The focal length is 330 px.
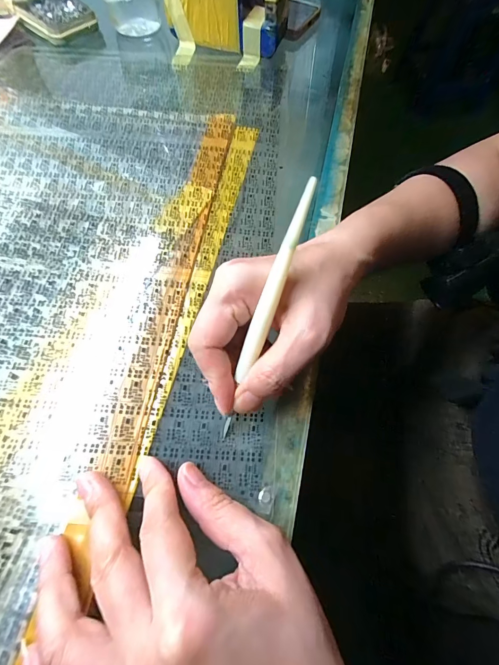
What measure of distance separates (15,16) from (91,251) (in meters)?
0.397

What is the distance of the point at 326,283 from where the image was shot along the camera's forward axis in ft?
0.586

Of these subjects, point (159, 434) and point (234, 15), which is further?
point (234, 15)

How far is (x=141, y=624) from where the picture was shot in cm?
14.1

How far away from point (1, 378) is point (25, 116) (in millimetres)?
259

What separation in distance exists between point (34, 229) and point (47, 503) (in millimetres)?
192

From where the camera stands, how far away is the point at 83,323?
0.228m

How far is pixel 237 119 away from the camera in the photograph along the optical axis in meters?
0.307

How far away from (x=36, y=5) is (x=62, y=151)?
28.9cm

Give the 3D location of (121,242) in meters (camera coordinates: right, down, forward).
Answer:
(-0.096, -0.069, 0.251)

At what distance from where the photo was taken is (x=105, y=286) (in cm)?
23.8

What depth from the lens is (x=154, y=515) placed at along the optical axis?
165 mm

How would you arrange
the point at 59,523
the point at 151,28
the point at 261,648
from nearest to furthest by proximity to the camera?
the point at 261,648 < the point at 59,523 < the point at 151,28

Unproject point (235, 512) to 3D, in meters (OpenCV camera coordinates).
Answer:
(-0.006, 0.088, 0.175)

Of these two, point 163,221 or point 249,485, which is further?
point 163,221

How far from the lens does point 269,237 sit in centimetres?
26.0

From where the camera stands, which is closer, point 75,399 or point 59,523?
point 59,523

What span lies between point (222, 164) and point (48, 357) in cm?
20.4

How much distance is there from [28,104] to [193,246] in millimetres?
243

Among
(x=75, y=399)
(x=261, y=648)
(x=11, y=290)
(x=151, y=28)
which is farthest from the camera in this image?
(x=151, y=28)

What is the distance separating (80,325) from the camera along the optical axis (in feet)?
0.746

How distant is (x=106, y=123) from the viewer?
0.999 ft

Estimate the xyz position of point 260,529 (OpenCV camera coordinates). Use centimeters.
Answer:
(0.6, 9.2, 16.8)
